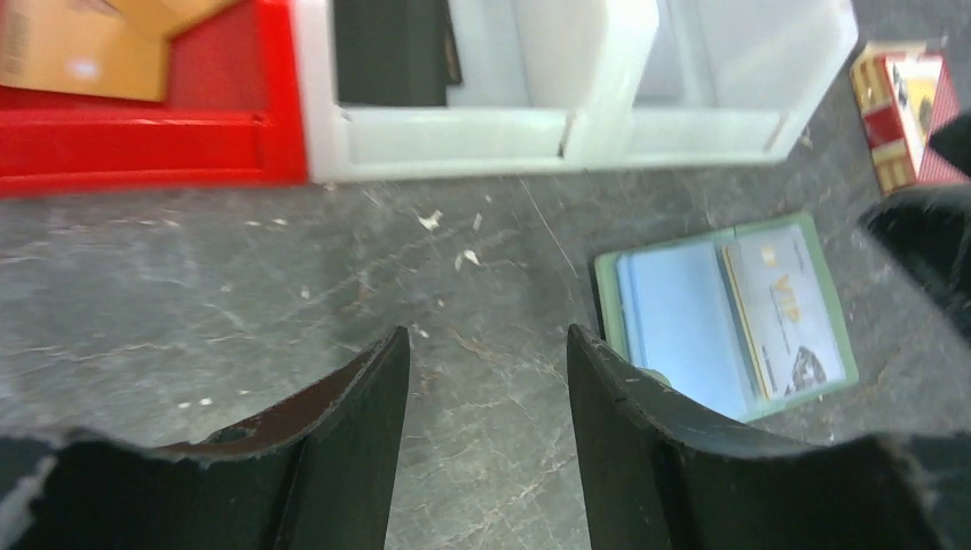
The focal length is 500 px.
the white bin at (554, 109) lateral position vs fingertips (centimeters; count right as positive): 3.1
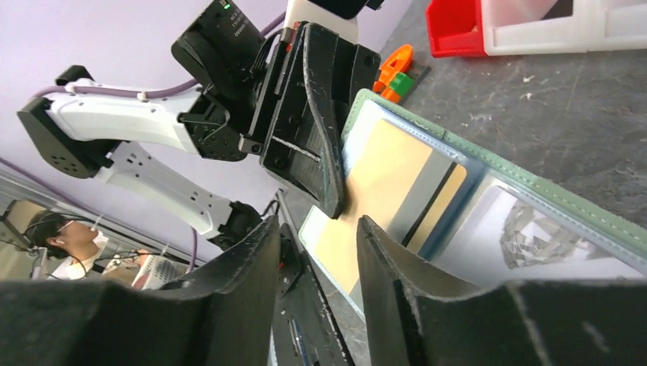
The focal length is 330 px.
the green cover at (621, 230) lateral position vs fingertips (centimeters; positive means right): 9.2
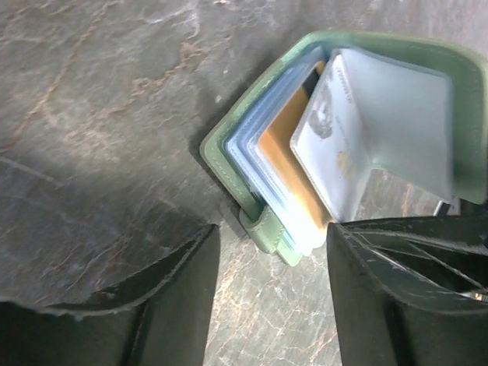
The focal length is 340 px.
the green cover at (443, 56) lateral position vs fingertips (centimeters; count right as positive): 6.2
